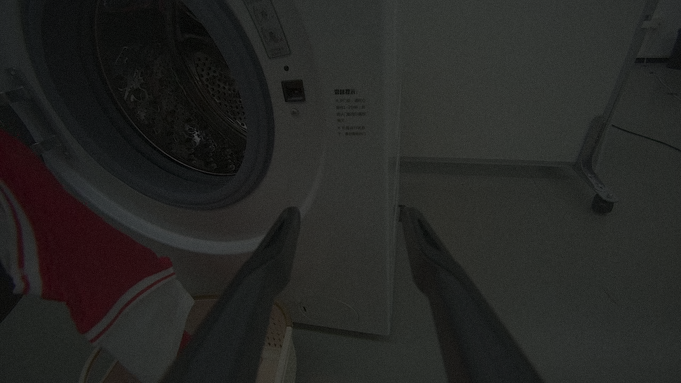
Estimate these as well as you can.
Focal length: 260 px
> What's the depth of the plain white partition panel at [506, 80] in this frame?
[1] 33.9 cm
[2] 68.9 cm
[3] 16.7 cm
[2] 68.9 cm
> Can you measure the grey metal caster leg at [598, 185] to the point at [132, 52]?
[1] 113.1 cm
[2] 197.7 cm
[1] 113.1 cm
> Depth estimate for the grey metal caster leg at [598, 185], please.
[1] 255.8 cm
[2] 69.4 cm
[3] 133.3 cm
[2] 69.4 cm
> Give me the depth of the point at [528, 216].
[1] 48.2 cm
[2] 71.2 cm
[2] 71.2 cm
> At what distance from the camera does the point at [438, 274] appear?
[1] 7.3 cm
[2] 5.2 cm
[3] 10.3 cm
[1] 7.3 cm
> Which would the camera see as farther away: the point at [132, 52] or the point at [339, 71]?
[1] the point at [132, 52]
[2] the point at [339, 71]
[1] the point at [132, 52]
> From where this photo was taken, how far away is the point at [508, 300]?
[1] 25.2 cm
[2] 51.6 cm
[2] 51.6 cm
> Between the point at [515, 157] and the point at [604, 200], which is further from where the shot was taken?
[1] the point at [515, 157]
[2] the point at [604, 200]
[1] the point at [515, 157]
